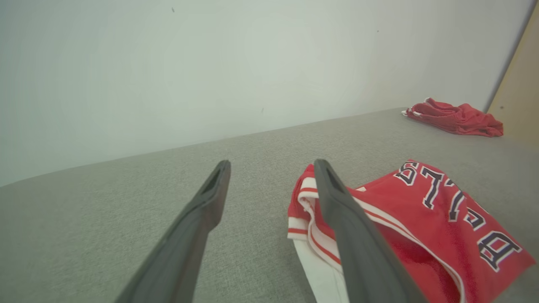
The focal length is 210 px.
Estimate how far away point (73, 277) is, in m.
0.182
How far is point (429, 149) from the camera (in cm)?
37.0
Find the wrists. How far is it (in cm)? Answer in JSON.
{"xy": [454, 120], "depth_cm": 41.7}
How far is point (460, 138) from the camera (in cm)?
41.4
